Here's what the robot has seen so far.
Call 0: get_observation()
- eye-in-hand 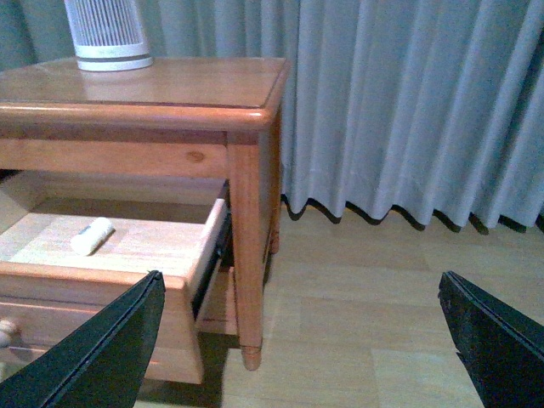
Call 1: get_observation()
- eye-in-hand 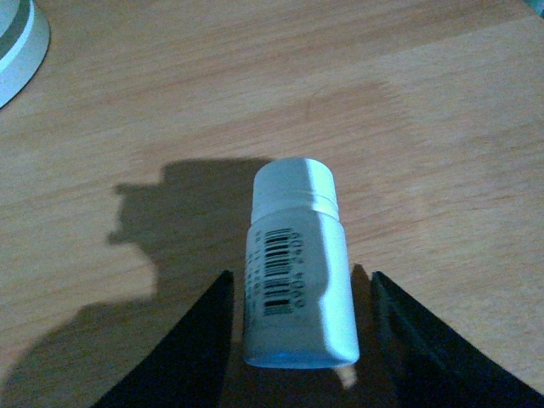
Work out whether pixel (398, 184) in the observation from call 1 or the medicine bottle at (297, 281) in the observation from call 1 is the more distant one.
pixel (398, 184) in the observation from call 1
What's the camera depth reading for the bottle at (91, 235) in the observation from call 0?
about 441 mm
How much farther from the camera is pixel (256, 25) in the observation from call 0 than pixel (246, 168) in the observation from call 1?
716 mm
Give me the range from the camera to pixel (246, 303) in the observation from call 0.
about 513 mm
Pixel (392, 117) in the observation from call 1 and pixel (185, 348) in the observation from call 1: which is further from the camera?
pixel (392, 117) in the observation from call 1
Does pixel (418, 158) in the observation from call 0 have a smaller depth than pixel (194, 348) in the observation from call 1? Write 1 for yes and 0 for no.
0
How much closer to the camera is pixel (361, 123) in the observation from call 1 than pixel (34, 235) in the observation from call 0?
324 mm
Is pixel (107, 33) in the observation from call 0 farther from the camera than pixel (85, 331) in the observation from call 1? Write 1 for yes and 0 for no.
1
